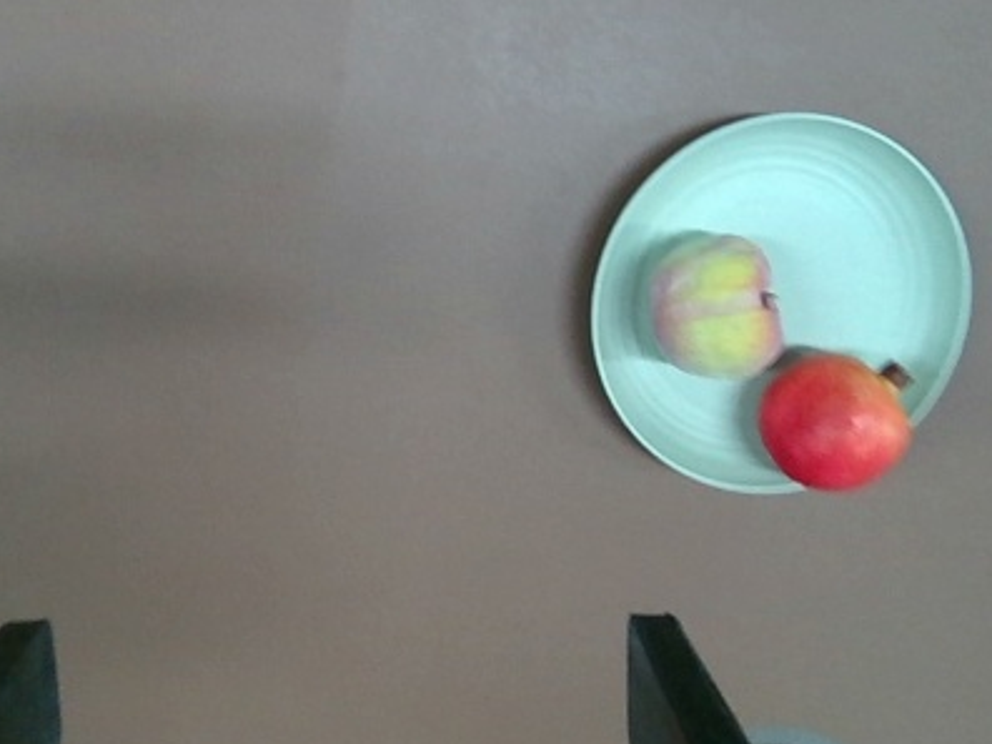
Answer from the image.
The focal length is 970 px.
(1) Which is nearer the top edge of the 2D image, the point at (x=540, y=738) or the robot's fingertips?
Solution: The robot's fingertips.
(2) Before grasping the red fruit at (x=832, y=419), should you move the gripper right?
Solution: yes
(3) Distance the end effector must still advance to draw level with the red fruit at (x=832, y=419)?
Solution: 14.3in.
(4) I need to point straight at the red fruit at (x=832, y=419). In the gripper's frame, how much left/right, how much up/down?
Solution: 9.8in right, 2.4in down.
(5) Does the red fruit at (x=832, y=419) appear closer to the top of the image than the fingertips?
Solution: Yes.
